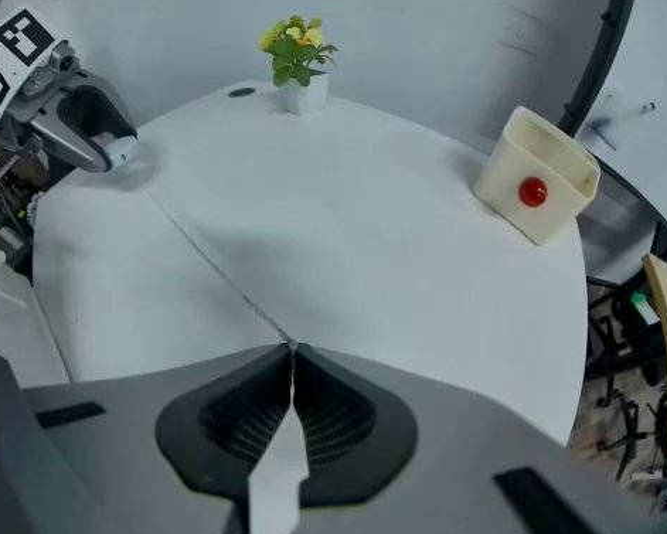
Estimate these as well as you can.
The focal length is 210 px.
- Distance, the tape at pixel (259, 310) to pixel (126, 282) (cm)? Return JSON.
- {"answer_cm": 13}
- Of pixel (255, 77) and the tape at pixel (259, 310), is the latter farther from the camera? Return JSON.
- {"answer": false}
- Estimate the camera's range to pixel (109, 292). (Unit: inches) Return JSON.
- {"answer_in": 5}
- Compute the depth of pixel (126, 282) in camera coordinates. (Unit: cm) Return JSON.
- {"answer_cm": 14}
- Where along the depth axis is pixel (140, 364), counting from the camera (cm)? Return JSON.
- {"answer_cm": 12}
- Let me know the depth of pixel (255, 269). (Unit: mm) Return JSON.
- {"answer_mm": 168}
